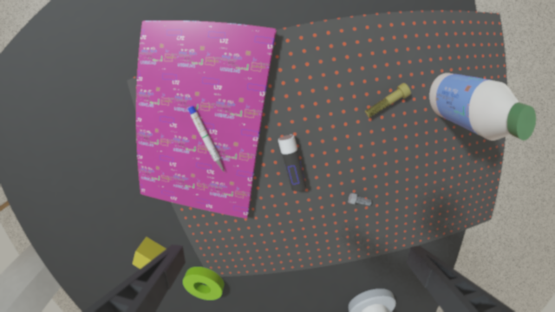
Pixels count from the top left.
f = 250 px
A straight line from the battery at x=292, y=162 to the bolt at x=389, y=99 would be 13 centimetres long.
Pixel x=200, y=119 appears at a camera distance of 27 centimetres.
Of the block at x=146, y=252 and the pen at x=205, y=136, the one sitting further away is the block.
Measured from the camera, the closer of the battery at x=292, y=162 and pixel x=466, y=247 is the battery at x=292, y=162.
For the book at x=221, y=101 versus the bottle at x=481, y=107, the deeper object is the book.
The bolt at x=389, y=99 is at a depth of 25 centimetres.
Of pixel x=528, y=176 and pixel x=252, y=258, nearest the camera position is pixel x=252, y=258.
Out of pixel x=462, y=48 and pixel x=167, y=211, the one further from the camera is pixel x=167, y=211.
